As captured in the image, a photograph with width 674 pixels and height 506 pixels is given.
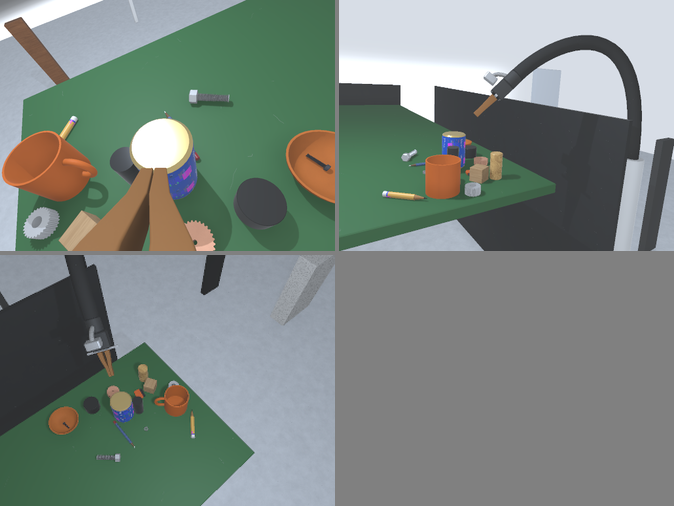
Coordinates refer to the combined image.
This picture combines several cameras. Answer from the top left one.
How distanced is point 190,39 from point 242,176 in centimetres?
41.4

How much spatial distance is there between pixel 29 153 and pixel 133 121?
0.183 meters

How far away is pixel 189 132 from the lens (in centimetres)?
20.4

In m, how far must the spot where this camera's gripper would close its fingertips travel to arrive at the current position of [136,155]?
0.089

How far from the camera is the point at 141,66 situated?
48.3 cm

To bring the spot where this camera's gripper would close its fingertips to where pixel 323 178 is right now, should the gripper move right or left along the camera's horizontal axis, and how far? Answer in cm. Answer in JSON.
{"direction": "right", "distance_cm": 22.3}

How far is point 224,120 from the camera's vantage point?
1.088 feet

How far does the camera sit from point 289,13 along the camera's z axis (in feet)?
1.655

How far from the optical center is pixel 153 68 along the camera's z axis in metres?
0.469

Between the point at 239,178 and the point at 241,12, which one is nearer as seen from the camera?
the point at 239,178

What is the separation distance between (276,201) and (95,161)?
0.291 metres

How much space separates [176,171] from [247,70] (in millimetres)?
327

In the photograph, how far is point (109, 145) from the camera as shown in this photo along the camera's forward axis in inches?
13.69

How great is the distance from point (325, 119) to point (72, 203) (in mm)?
442

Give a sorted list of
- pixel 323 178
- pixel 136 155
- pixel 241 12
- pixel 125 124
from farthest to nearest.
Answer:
1. pixel 241 12
2. pixel 125 124
3. pixel 323 178
4. pixel 136 155

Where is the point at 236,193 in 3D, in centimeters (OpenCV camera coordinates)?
(8.7, 8.5, 22.2)

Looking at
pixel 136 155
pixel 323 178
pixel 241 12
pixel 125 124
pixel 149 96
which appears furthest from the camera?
pixel 241 12

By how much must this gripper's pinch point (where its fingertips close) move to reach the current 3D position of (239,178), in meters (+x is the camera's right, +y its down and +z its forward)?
(0.117, 0.045, 0.156)

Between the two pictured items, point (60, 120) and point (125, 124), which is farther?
point (60, 120)

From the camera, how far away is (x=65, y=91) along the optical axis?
18.86 inches

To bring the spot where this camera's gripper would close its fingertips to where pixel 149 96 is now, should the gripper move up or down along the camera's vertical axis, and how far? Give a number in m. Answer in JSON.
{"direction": "up", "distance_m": 0.101}

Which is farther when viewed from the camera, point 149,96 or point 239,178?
point 149,96

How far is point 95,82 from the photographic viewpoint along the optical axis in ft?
1.568

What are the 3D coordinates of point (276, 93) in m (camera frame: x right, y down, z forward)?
(0.213, -0.063, 0.348)

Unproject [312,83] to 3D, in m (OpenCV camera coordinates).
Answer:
(0.283, -0.082, 0.345)

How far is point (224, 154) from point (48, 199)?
0.307 m

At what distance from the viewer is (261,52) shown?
0.427 m
